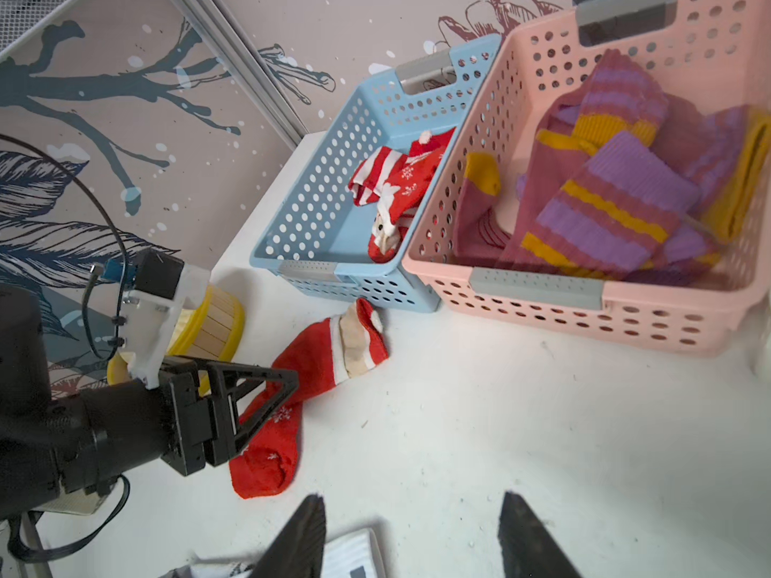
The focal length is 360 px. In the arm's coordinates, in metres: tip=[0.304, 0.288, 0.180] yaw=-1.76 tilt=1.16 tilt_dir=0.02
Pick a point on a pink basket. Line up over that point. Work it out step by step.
Pink basket: at (719, 59)
Where the gripper would land: (531, 563)
Gap right in the image ~ 0.234 m
Gap up in the image ~ 0.339 m
Image right, in the arm's axes = (cos(yaw), sin(yaw)) = (cos(-1.76), sin(-1.76)) = (-0.188, -0.982)
Image up, in the arm's axes = (-sin(yaw), cos(yaw)) = (0.982, -0.188)
Move = gap right * image right + gap up * image up = 0.234 * (-0.188, -0.982) + 0.339 * (0.982, -0.188) = (0.289, -0.294) m
Target = tip + move = (0.304, 0.288) + (0.289, -0.294) = (0.593, -0.006) m
Length of the move = sqrt(0.289**2 + (-0.294)**2) = 0.412 m
Already lined up (within 0.02 m)? 0.412 >= 0.02, so no
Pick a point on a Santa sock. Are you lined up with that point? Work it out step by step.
Santa sock: at (340, 346)
Where the gripper would land: (531, 563)
Gap right in the image ~ -0.154 m
Gap up in the image ~ 0.174 m
Image right, in the arm's axes = (cos(yaw), sin(yaw)) = (cos(-1.76), sin(-1.76)) = (-0.188, -0.982)
Image up, in the arm's axes = (-sin(yaw), cos(yaw)) = (0.982, -0.188)
Move = gap right * image right + gap up * image up = -0.154 * (-0.188, -0.982) + 0.174 * (0.982, -0.188) = (0.200, 0.119) m
Target = tip + move = (0.304, 0.288) + (0.200, 0.119) = (0.504, 0.407) m
Length of the move = sqrt(0.200**2 + 0.119**2) = 0.233 m
Lined up (within 0.02 m)? 0.233 >= 0.02, so no
